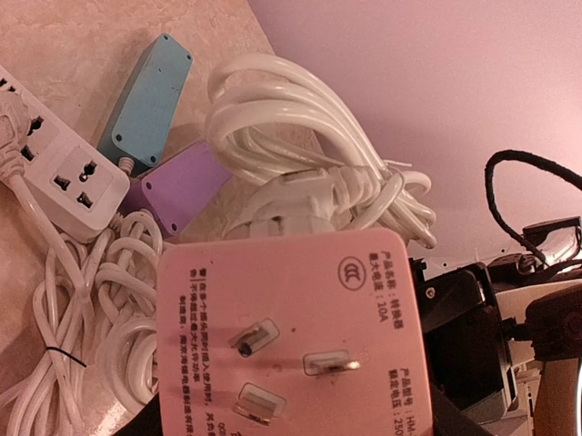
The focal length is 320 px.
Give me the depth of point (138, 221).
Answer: Approx. 231 millimetres.
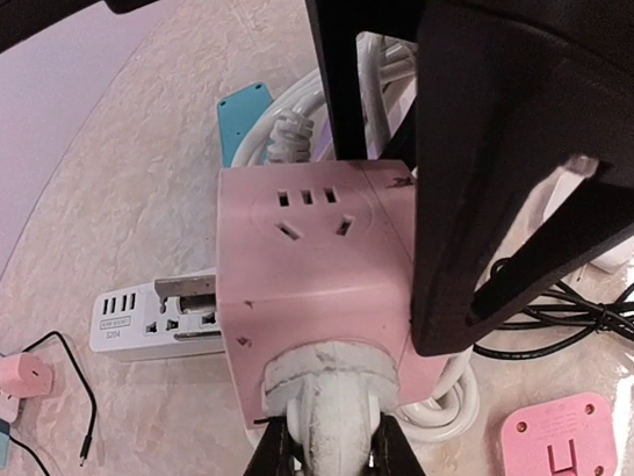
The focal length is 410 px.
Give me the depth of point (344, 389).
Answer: Approx. 80 millimetres.
